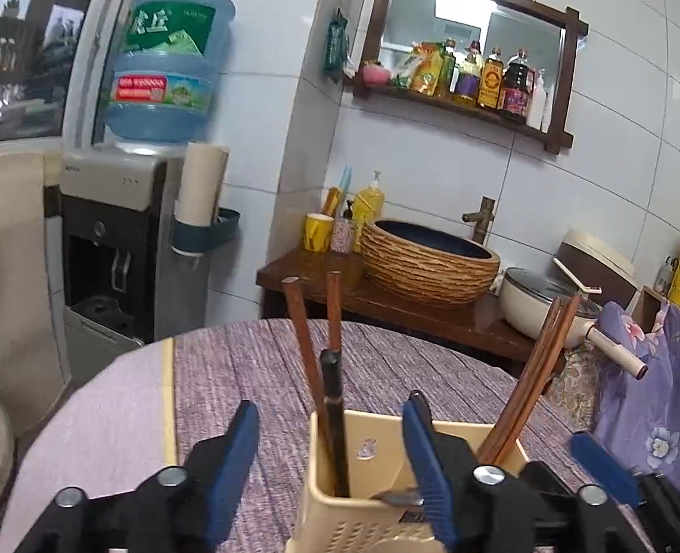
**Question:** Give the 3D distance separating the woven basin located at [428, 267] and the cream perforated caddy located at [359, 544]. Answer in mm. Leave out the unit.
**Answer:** 683

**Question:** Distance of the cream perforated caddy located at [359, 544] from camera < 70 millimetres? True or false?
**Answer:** False

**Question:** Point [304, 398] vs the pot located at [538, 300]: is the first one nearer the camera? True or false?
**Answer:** True

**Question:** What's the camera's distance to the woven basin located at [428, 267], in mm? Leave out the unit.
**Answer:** 797

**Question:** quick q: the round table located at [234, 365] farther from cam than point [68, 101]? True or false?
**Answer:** False

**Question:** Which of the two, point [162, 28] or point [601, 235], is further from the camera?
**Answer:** point [601, 235]

